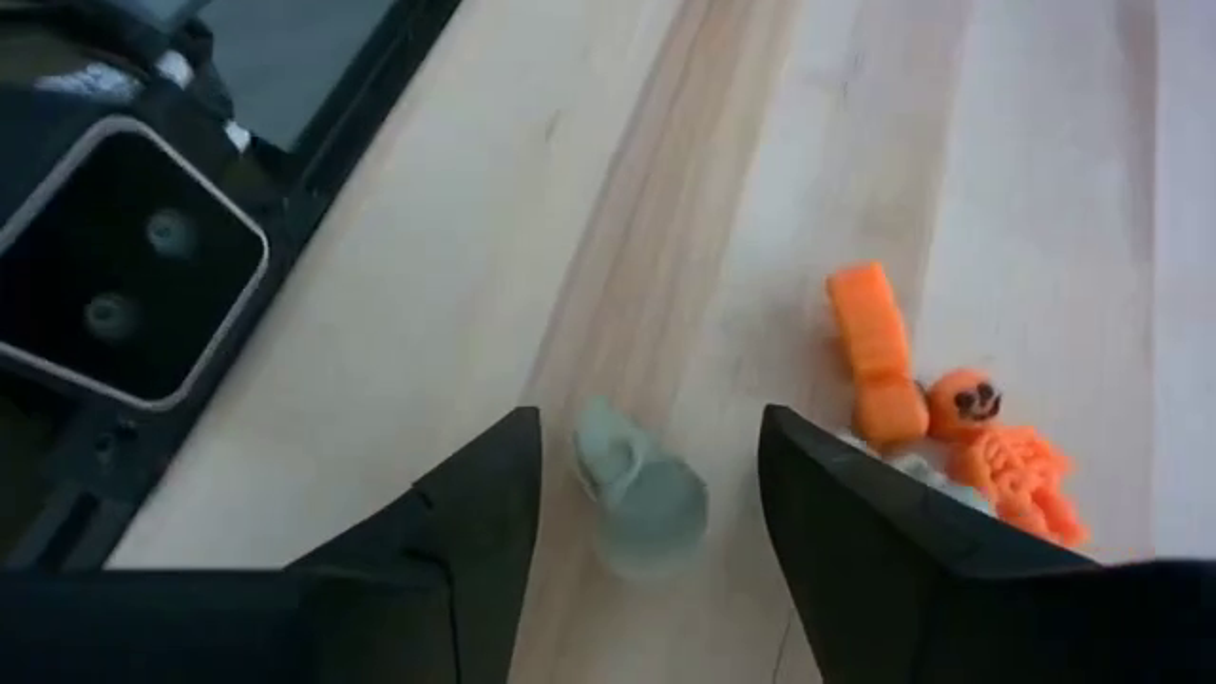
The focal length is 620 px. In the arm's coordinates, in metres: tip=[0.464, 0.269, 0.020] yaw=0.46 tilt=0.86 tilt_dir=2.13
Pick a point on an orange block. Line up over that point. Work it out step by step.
Orange block: at (874, 352)
Spot straight below the gripper: (666, 462)
Error right in the picture ≈ 0.041 m
Error up in the picture ≈ 0.018 m
Picture right, in the arm's axes = (cos(yaw), sin(yaw)) = (cos(0.46), sin(0.46)) = (0.896, 0.444)
Picture up, in the arm's axes = (-sin(yaw), cos(yaw)) = (-0.444, 0.896)
Move = error right · picture right + error up · picture up = 0.041 · (0.896, 0.444) + 0.018 · (-0.444, 0.896) = (0.029, 0.034) m
Goal = tip + move = (0.464, 0.269) + (0.029, 0.034) = (0.493, 0.303) m
Length of the move = √(0.029² + 0.034²) = 0.045 m
Lined up before the move (within 0.02 m)? 0.045 ≥ 0.02, so no
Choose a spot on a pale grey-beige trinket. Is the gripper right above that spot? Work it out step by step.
Pale grey-beige trinket: at (643, 498)
Spot straight below the gripper: (666, 462)
Error right in the picture ≈ -0.004 m
Error up in the picture ≈ -0.007 m
Picture right, in the arm's axes = (cos(yaw), sin(yaw)) = (cos(0.46), sin(0.46)) = (0.896, 0.444)
Picture up, in the arm's axes = (-sin(yaw), cos(yaw)) = (-0.444, 0.896)
Move = error right · picture right + error up · picture up = -0.004 · (0.896, 0.444) + (-0.007) · (-0.444, 0.896) = (0.000, -0.008) m
Goal = tip + move = (0.464, 0.269) + (0.000, -0.008) = (0.464, 0.261) m
Length of the move = √(0.000² + (-0.008)²) = 0.008 m
Lined up (within 0.02 m)? 0.008 < 0.02, so yes
